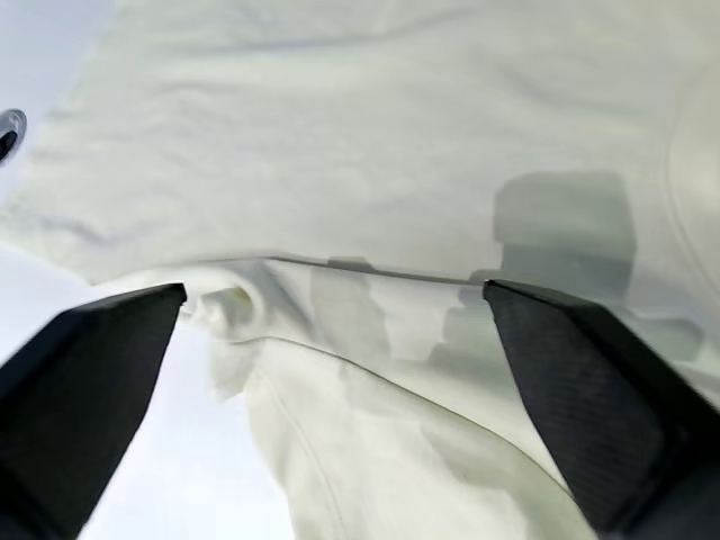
**Question:** Estimate how far from the lens the spot at pixel column 411, row 245 is. Give it in inches.
**Answer:** Roughly 7.0in.

**Question:** What depth does the camera see the spot at pixel column 300, row 243 at? Give it in inches.
**Answer:** It's about 8.0in away.

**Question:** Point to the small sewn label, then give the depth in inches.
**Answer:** I don't see the small sewn label anywhere in the frame.

**Question:** Range to the T-shirt at column 371, row 134? Give it in inches.
**Answer:** 8.1in.

